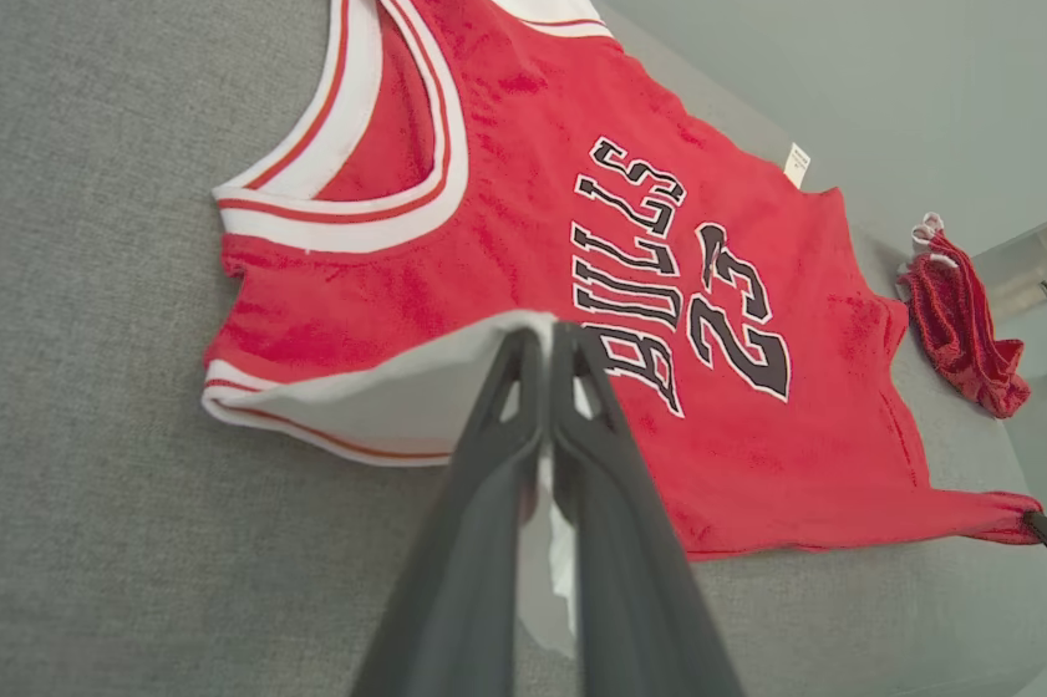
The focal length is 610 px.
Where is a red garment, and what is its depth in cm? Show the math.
Position in the image: (972, 356)
Opposite edges: (925, 349), (988, 310)
Apparent size = √((988 - 925)² + (349 - 310)²) = 74 px
Actual size ≈ 6.1 cm
Distance from the camera = focal length · actual size / apparent size = 610 · 6.1 / 74 = 50.3 cm
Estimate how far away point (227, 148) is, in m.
0.210
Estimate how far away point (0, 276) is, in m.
0.159
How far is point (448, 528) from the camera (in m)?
0.064
